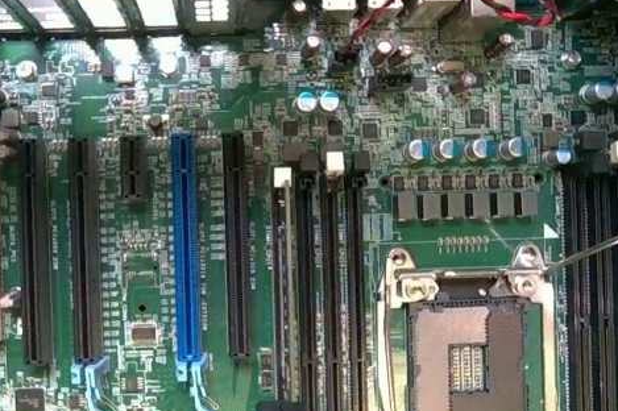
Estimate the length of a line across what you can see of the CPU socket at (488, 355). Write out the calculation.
Physical size: about 7.7 cm
Edge pixels: (378, 360), (556, 352)
Size in the image = sqrt((556 - 378)^2 + (360 - 352)^2) = 178 px
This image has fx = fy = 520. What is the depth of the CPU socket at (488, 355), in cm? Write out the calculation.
Depth = focal length * physical size / size in the image = 520 * 7.7 / 178 = 22.5 cm
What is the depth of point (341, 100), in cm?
21.8
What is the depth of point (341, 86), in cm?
21.8
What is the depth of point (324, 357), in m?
0.216
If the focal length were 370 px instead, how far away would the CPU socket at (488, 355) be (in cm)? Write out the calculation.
Depth = focal length * physical size / size in the image = 370 * 7.7 / 178 = 16.0 cm
